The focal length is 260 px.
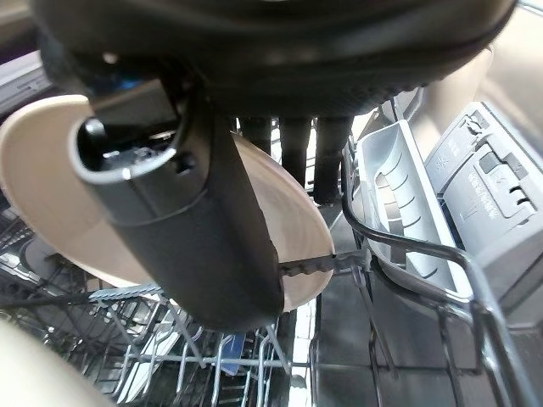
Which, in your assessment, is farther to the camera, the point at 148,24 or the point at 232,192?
the point at 232,192

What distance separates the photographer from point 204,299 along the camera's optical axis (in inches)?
3.12

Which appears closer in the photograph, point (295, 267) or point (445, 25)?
point (445, 25)

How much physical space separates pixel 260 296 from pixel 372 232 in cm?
7.1

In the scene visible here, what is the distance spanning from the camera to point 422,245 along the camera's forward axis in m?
0.110

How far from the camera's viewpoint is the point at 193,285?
0.243 ft

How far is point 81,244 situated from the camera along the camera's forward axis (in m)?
0.194

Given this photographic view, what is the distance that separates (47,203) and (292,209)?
16.5cm

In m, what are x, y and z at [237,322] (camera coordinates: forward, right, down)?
(0.091, -0.012, 0.040)

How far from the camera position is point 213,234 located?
64 mm

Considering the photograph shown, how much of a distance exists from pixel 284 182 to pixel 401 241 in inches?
2.38

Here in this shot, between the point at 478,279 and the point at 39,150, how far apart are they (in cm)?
19.5

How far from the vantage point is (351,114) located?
6.9cm

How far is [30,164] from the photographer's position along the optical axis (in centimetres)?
14.2

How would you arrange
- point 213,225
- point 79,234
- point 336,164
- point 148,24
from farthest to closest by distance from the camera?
point 79,234 > point 336,164 > point 213,225 > point 148,24

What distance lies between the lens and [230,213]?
6.4 cm

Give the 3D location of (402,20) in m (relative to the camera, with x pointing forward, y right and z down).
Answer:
(0.042, 0.021, -0.031)

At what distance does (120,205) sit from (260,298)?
5.4 cm

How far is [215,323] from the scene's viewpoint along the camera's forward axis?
0.090 meters

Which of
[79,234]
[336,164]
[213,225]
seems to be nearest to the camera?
[213,225]

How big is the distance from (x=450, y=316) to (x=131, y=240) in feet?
0.421

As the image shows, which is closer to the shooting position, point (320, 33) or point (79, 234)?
point (320, 33)

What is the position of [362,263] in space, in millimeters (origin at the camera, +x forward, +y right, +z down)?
(112, 40, 23)
